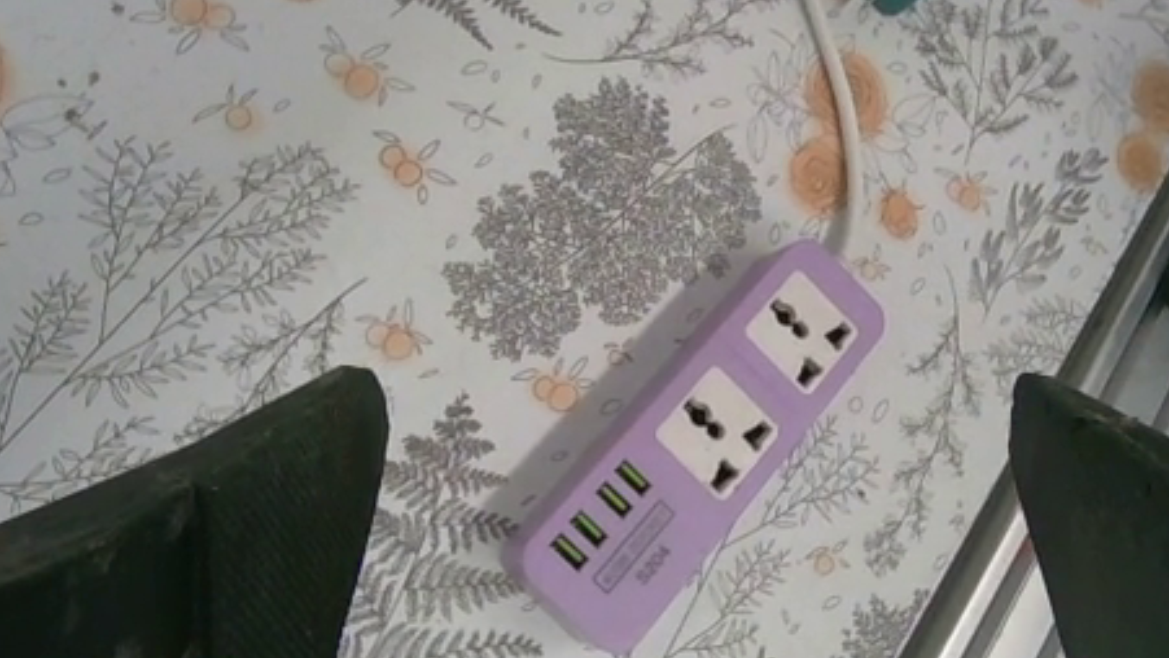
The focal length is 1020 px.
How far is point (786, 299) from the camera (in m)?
0.368
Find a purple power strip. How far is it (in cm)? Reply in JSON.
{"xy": [618, 540], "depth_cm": 32.7}
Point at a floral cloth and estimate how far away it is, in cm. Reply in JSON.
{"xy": [289, 60], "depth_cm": 35.4}
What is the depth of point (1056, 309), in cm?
44.8
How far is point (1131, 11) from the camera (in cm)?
50.8
